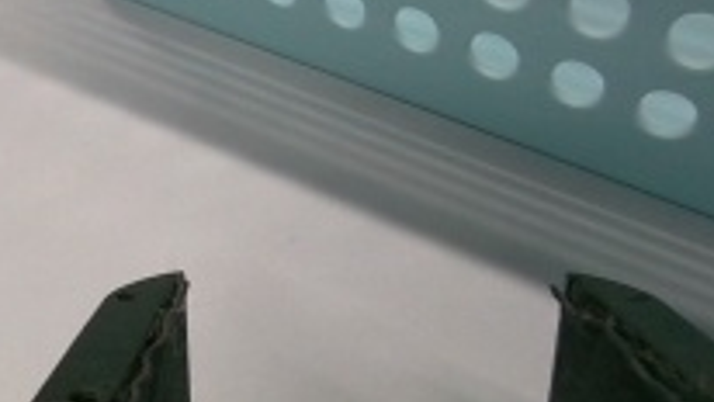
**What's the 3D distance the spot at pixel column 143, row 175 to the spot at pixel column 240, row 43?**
I get 1.6 inches.

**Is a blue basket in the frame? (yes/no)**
yes

